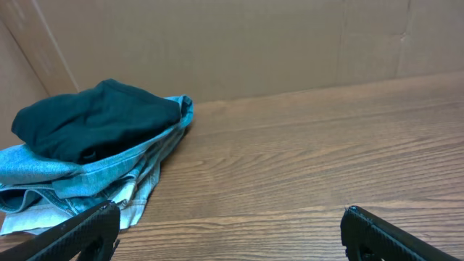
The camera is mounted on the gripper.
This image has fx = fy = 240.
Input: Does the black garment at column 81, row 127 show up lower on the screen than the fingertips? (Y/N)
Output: N.
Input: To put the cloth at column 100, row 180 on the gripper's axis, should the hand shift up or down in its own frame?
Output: Down.
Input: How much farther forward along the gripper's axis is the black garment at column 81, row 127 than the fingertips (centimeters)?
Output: ~21.0 cm.
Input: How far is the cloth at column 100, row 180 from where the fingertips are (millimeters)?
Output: ~245 mm.
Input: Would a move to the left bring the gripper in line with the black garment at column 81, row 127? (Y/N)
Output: Y.
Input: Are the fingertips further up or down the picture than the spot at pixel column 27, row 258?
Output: Up.
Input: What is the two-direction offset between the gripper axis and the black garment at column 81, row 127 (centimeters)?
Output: 20.1 cm to the left / 5.9 cm down.
